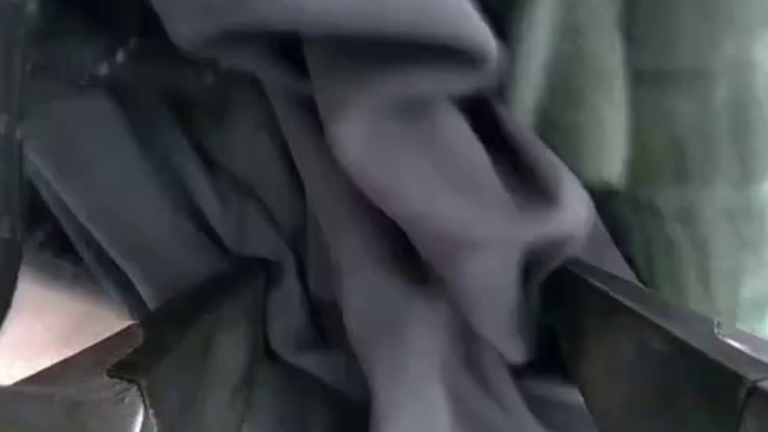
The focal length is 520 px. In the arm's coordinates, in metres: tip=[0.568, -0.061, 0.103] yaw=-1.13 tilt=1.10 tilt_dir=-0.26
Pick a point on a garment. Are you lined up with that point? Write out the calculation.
Garment: pixel (706, 227)
Going straight down, the gripper lands at: (407, 282)
Error right in the image ~ 0.020 m
Error up in the image ~ 0.006 m
Image right, in the arm's axes = (cos(yaw), sin(yaw)) = (cos(-1.13), sin(-1.13)) = (0.427, -0.904)
Image up, in the arm's axes = (-sin(yaw), cos(yaw)) = (0.904, 0.427)
Move = error right * image right + error up * image up = 0.020 * (0.427, -0.904) + 0.006 * (0.904, 0.427) = (0.014, -0.016) m
New position = tip + move = (0.568, -0.061) + (0.014, -0.016) = (0.582, -0.077) m
Length of the move = sqrt(0.014**2 + (-0.016)**2) = 0.021 m
Lined up (within 0.02 m)? 0.021 >= 0.02, so no
